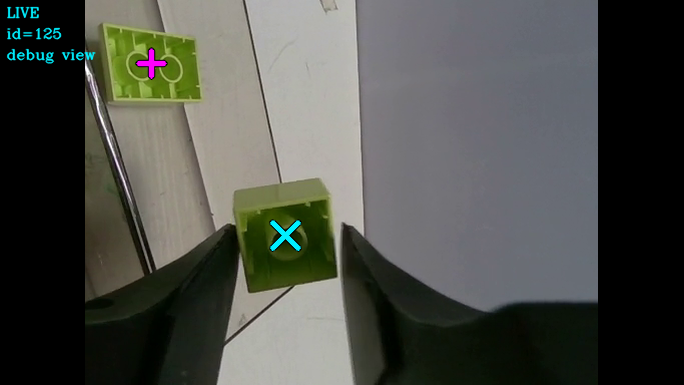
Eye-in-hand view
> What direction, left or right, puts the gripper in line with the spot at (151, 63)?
left
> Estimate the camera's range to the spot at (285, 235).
14.1 centimeters
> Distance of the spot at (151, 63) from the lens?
17.8 centimeters
